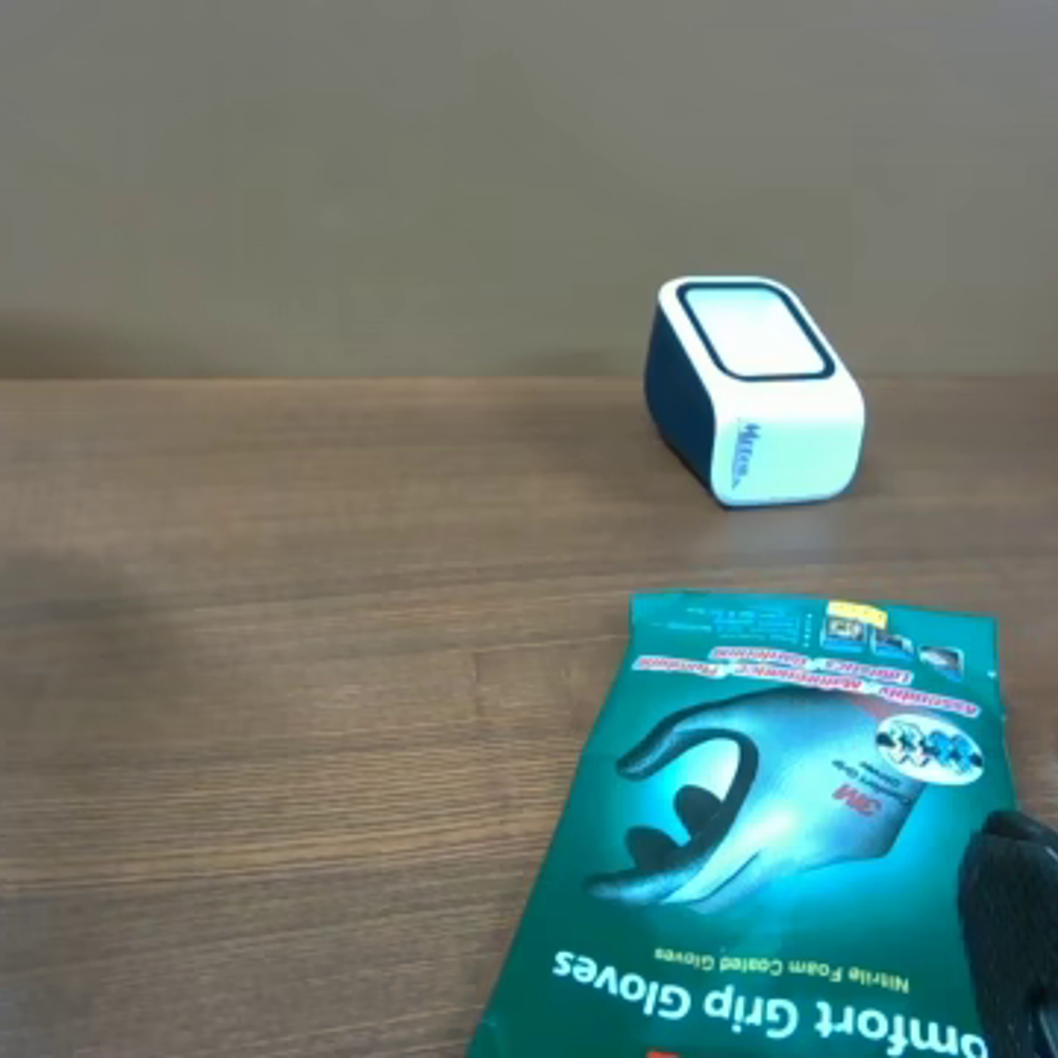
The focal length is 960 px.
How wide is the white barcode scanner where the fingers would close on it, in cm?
The white barcode scanner: about 11.6 cm.
